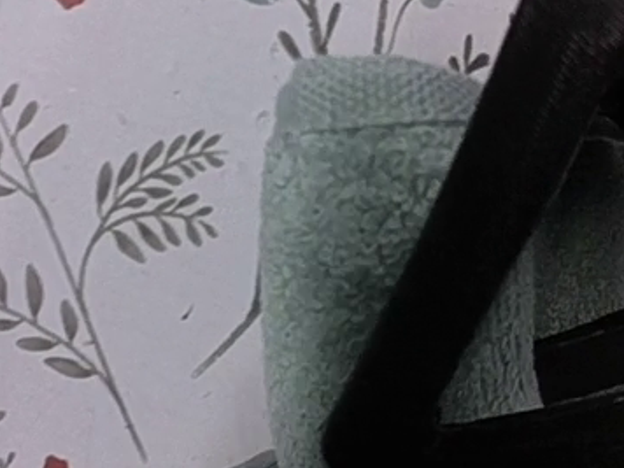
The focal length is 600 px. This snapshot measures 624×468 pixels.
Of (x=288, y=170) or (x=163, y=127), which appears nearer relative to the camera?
(x=288, y=170)

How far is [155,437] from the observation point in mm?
100

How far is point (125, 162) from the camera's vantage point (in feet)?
0.322

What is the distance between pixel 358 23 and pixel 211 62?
0.028 m

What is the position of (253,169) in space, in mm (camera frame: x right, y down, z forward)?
(-10, -11, 102)

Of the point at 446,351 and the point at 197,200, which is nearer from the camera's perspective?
the point at 446,351

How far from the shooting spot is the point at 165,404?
10.0 centimetres

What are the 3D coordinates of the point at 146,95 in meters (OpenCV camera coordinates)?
(-0.029, -0.024, 0.099)

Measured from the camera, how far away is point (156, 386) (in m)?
0.100

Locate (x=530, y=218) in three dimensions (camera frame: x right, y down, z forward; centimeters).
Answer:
(2.0, -0.1, 5.3)

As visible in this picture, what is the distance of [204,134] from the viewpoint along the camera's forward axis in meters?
0.101

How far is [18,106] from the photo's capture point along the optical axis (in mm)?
94

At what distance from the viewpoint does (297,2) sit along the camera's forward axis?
0.103 meters

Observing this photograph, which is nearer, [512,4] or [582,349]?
[582,349]

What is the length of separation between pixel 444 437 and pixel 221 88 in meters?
0.068

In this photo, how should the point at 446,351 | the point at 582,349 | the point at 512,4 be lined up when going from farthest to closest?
the point at 512,4 → the point at 582,349 → the point at 446,351

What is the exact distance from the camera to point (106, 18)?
9.7 cm

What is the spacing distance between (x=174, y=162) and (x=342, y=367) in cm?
4.9

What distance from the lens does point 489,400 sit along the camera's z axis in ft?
0.245

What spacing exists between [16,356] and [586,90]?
9.6cm

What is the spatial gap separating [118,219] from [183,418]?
3.6cm

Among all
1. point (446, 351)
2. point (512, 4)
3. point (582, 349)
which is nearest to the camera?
point (446, 351)
